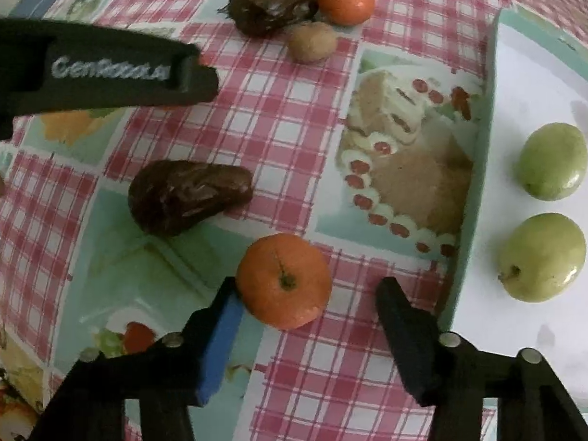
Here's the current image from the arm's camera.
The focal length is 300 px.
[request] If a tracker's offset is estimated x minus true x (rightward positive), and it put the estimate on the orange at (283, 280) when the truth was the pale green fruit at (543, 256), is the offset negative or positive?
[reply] negative
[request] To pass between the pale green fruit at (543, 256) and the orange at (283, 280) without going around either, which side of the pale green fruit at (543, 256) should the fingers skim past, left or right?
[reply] left
